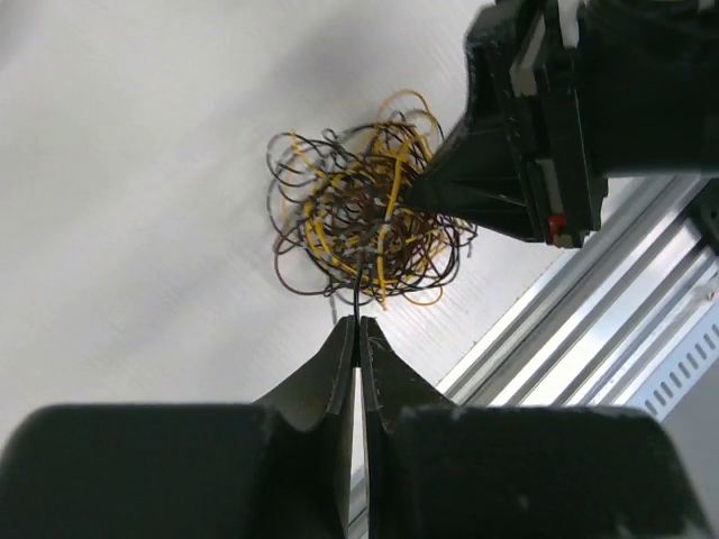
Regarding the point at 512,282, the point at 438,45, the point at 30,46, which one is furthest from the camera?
the point at 512,282

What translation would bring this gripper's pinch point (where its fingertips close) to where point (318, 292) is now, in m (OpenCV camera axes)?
(-0.016, -0.012, 0.136)

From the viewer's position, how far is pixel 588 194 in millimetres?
157

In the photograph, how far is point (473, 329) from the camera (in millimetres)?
312

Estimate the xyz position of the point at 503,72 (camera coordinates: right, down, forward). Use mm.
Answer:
(52, -69, 138)

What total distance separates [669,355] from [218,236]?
1.196 feet

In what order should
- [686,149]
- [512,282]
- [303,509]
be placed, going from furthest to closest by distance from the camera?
[512,282], [686,149], [303,509]

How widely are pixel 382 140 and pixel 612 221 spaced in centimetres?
19.5

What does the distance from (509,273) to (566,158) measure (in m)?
0.17

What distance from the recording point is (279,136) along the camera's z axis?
0.889 feet

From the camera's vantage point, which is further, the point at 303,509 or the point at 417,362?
the point at 417,362

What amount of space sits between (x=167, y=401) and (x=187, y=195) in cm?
12.9

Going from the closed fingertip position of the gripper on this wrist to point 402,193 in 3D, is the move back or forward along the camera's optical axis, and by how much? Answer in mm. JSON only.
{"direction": "forward", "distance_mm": 120}

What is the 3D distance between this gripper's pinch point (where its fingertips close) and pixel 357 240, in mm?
136

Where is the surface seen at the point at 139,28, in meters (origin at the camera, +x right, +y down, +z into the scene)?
(-0.118, -0.149, 0.250)

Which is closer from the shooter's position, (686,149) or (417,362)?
(686,149)

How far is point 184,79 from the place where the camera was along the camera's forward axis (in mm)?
257

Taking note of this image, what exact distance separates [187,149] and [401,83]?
0.14m

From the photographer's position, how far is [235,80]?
26.2 cm

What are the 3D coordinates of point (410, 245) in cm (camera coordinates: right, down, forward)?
(4.2, -2.6, 27.9)

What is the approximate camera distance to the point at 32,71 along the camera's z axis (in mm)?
243

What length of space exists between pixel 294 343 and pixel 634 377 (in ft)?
0.91

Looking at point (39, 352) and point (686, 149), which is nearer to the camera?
point (686, 149)

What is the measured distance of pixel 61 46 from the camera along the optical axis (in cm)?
24.4

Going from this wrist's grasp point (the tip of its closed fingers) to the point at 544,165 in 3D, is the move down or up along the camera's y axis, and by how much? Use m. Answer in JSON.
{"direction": "up", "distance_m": 0.061}

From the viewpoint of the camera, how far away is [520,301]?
0.32m

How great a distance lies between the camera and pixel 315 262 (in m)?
0.28
